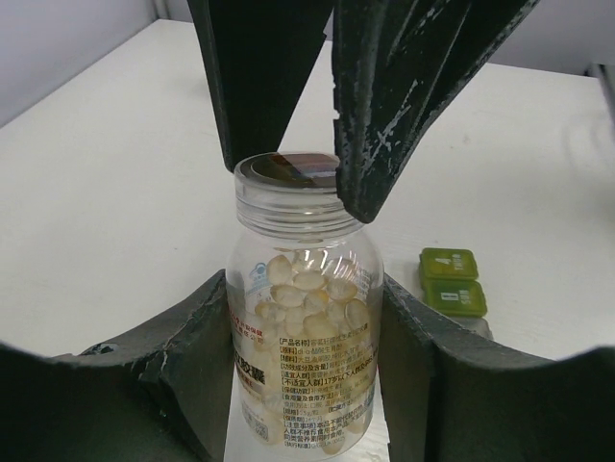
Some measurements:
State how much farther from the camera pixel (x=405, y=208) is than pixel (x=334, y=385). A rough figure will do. 245mm
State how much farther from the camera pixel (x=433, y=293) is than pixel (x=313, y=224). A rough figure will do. 177mm
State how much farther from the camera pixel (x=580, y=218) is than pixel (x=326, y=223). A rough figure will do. 254mm
